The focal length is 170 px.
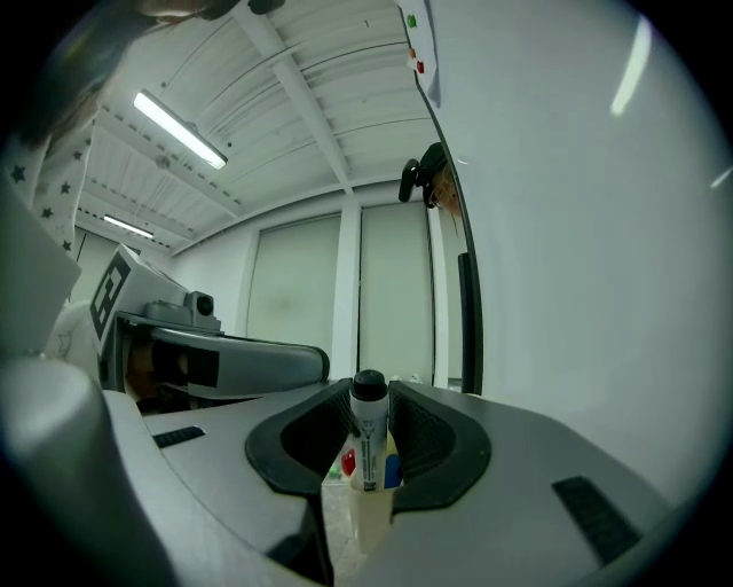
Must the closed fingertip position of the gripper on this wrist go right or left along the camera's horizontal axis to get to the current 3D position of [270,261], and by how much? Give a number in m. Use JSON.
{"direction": "left", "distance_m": 1.472}

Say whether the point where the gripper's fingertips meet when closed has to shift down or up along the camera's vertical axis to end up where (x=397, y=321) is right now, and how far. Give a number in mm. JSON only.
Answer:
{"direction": "down", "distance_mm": 272}

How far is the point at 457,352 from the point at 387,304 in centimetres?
89.2

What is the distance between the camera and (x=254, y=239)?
2480 millimetres

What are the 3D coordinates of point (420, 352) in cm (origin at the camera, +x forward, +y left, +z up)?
(173.0, -55.6, -64.3)

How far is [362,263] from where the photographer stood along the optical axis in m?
2.07

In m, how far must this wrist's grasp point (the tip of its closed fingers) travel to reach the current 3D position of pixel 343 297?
1.85

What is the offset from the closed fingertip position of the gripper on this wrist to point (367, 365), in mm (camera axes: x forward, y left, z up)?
(1735, 6, -765)

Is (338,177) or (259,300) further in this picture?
(259,300)

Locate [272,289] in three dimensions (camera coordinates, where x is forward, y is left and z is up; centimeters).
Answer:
(231.5, 139.2, 3.2)

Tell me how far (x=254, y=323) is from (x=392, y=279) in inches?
82.28

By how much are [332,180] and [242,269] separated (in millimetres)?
1905

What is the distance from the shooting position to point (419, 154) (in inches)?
64.57

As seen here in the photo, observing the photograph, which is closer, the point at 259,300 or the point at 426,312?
the point at 426,312

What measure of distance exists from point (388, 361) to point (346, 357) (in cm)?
46.2

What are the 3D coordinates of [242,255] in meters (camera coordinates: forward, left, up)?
(2.417, 2.044, 0.595)

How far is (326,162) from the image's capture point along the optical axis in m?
1.81

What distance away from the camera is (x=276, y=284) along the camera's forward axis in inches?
90.80

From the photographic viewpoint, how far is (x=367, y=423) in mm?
86

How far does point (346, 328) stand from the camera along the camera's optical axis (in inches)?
73.18

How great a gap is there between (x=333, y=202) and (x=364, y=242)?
736 millimetres

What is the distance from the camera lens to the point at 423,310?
70.97 inches

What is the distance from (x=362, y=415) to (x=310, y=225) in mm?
2624

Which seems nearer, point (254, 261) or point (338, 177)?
point (338, 177)

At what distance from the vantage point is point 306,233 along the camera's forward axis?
2.34m
